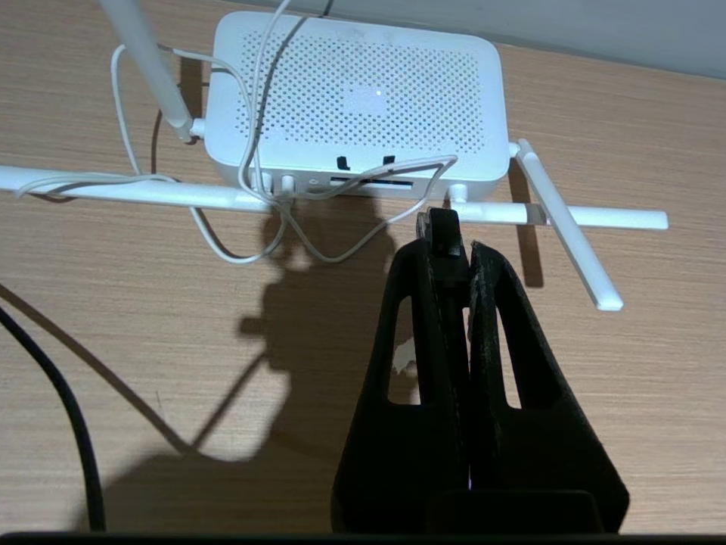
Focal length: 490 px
- the perforated white router near (358, 99)-the small black connector near (442, 230) closer to camera: The small black connector.
- which nearer the spot at (147, 496) vs the spot at (404, 197): The spot at (147, 496).
- the spot at (345, 165) range from camera: 12 inches.
- distance camera to the spot at (279, 77): 13 inches.
